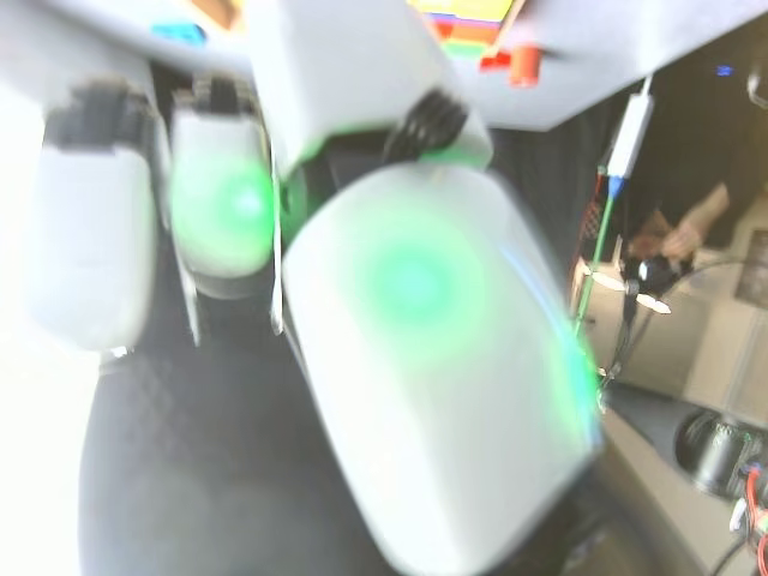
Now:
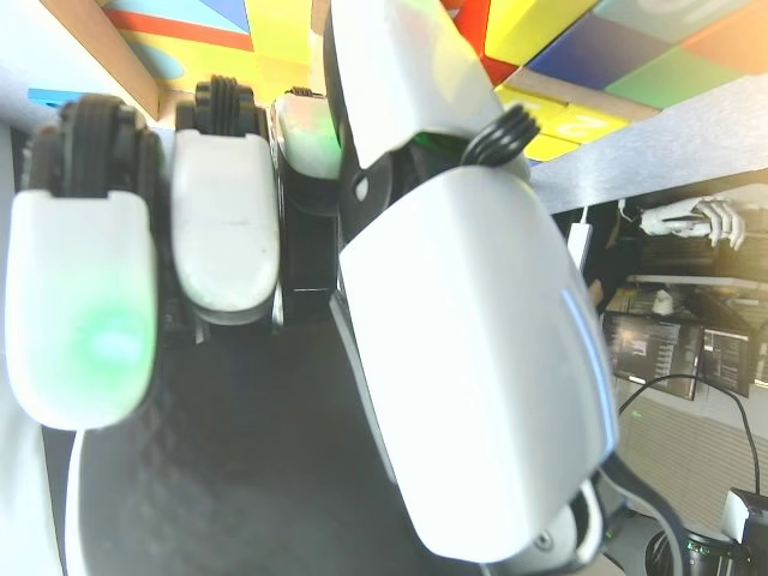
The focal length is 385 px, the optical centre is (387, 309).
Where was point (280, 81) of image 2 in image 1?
out of view
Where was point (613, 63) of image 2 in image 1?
out of view
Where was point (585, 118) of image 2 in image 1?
out of view
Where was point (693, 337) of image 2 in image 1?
out of view
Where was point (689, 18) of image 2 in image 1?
out of view
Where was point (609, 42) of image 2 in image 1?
out of view
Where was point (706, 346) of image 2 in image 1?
out of view
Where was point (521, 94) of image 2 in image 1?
out of view
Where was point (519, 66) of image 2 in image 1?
out of view
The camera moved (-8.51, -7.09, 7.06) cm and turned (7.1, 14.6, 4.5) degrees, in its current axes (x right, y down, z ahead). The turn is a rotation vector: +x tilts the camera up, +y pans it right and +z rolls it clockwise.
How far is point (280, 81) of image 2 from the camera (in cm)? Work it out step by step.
Match in image 1: out of view, so can't triangulate
Estimated depth ≈ 21.1 cm
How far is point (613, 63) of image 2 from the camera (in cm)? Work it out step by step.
Match in image 1: out of view, so can't triangulate
Estimated depth ≈ 11.1 cm
